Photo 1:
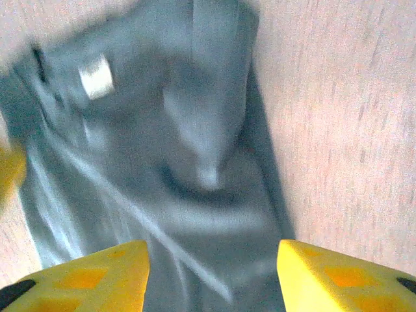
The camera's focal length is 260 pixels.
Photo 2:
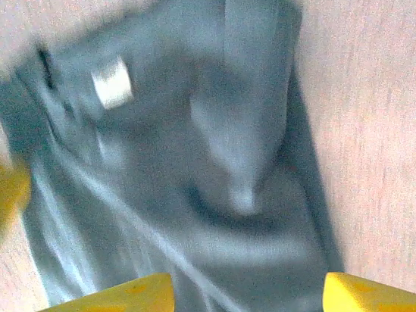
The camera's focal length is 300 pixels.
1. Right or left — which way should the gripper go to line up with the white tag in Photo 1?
left
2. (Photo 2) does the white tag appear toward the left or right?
left
